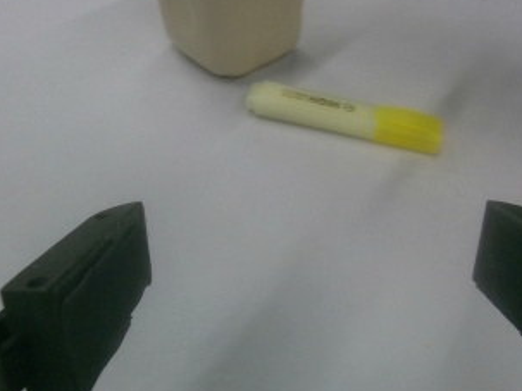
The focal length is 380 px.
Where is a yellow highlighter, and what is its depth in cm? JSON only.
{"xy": [345, 119], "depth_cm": 22.6}
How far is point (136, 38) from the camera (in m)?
0.29
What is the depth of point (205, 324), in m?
0.16
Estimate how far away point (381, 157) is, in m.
0.23
